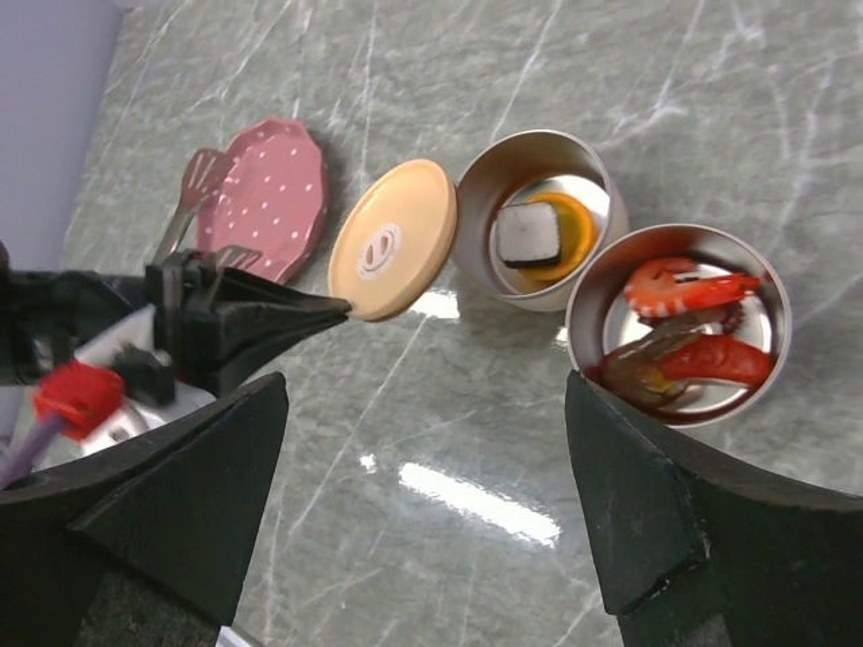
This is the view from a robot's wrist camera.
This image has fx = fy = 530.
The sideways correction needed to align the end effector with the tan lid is 0.028 meters left.
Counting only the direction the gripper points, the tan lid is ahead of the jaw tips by 0.185 meters.
